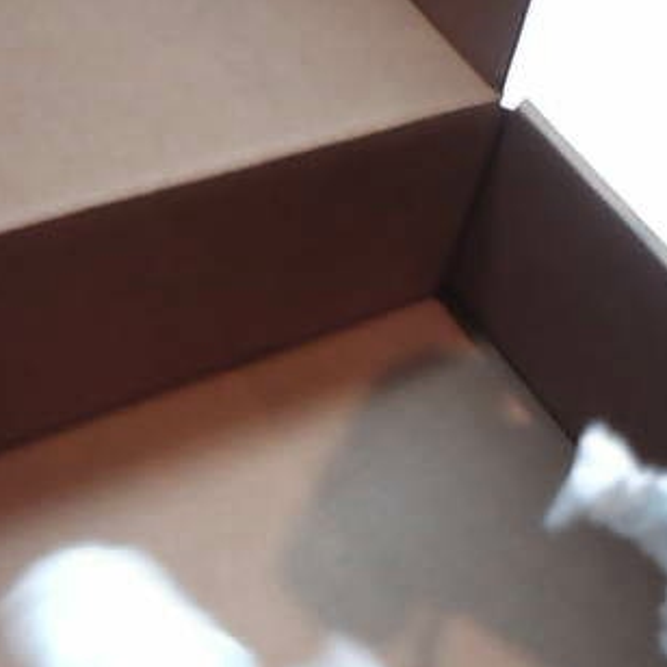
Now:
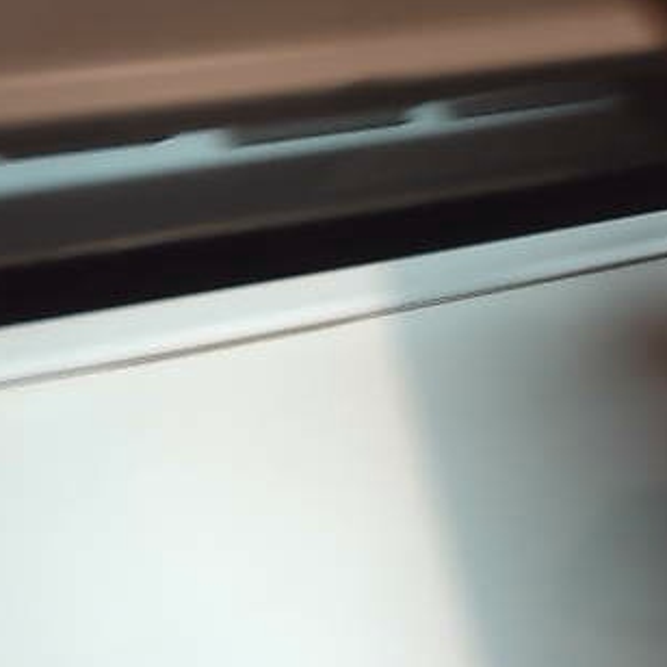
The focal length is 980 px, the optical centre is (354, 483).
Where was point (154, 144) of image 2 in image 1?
out of view
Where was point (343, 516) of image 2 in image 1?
out of view
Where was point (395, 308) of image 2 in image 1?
out of view
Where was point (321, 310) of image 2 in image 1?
out of view
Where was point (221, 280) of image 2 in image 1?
out of view
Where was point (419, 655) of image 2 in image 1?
out of view
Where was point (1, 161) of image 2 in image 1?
out of view
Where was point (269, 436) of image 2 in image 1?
out of view
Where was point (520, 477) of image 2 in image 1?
out of view
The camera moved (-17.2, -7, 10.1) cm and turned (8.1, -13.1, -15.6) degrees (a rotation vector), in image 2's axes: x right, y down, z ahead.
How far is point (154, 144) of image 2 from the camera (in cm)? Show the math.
Same point in image 1: out of view, so can't triangulate
Estimated depth ≈ 22.5 cm
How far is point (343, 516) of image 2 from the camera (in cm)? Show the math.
Same point in image 1: out of view, so can't triangulate
Estimated depth ≈ 17.0 cm
